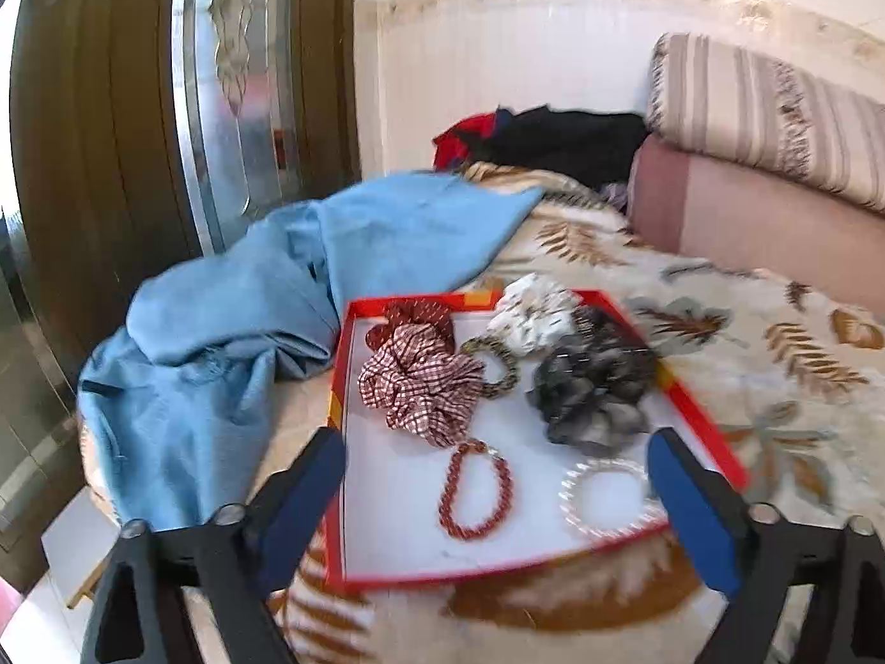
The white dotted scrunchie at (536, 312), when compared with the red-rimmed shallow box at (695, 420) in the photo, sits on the left.
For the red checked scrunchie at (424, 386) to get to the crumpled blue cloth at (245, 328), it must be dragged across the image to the left.
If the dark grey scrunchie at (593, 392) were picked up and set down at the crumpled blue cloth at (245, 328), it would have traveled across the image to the left.
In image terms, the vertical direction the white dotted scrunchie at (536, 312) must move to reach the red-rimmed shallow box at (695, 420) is down.
